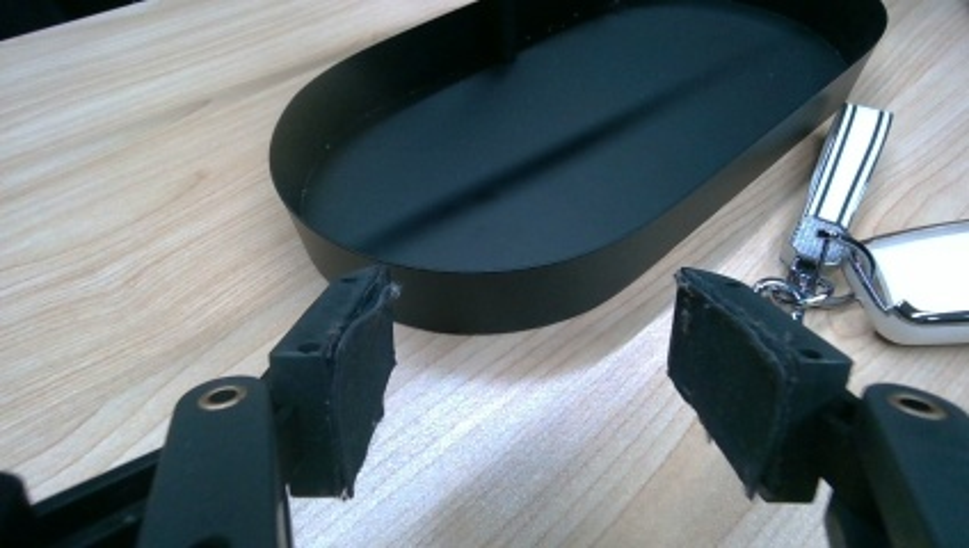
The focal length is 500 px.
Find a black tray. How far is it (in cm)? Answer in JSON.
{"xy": [481, 293], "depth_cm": 14.0}
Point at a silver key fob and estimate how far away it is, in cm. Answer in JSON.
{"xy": [926, 284], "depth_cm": 14.6}
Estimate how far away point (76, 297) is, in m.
0.18
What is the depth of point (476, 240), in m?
0.18
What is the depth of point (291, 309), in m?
0.17
